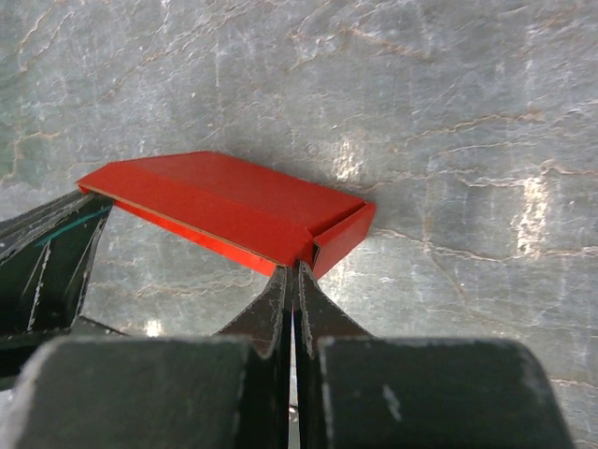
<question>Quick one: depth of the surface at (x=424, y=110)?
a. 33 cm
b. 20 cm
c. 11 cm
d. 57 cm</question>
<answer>b. 20 cm</answer>
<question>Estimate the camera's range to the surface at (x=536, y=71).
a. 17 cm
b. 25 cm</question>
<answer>a. 17 cm</answer>
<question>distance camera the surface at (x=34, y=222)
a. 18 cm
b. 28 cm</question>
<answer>a. 18 cm</answer>
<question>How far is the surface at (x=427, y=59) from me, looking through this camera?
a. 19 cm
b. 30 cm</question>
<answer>a. 19 cm</answer>
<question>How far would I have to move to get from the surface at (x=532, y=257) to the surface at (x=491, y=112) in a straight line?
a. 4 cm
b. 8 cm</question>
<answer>b. 8 cm</answer>
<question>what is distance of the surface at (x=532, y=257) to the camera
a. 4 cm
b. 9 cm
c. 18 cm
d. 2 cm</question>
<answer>c. 18 cm</answer>
